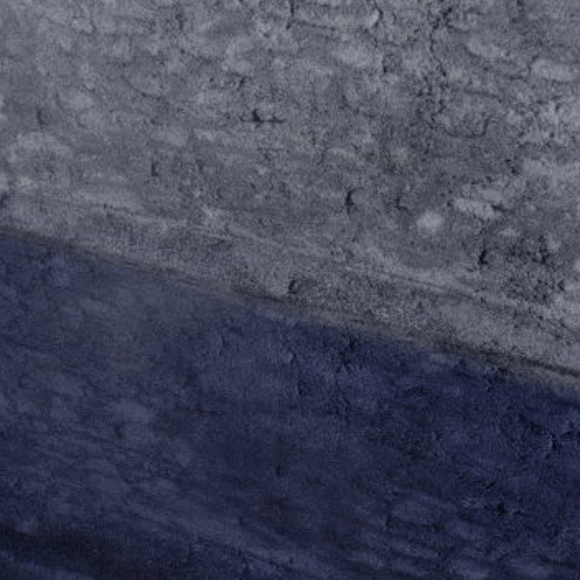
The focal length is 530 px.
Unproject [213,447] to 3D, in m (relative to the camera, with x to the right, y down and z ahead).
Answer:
(-0.43, 0.87, 3.02)

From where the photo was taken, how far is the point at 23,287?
2.86 metres

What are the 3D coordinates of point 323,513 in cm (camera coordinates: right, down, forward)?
(19, 124, 305)

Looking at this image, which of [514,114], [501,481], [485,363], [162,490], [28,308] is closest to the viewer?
[514,114]

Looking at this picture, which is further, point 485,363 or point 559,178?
point 485,363

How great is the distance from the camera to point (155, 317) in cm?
273

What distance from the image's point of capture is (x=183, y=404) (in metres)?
2.93

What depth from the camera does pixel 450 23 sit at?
202 cm

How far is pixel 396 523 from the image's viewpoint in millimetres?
2949

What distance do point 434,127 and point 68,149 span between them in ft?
5.92

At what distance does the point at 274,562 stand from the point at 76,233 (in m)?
2.31

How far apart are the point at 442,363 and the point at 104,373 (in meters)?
1.82

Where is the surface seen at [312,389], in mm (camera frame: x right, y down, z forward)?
(112, 490, 2677)

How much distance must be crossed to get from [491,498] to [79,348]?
2.30m

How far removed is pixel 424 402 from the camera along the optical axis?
2.55m

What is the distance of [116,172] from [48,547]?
103 inches

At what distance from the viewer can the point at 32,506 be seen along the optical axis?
3561 millimetres

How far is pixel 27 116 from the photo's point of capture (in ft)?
8.63

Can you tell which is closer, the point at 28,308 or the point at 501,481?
the point at 501,481

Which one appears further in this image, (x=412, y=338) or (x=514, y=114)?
(x=412, y=338)

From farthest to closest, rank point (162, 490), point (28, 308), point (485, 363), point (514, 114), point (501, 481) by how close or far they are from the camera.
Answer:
point (162, 490)
point (28, 308)
point (501, 481)
point (485, 363)
point (514, 114)

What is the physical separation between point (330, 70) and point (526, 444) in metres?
1.92

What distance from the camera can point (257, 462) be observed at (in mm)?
2988
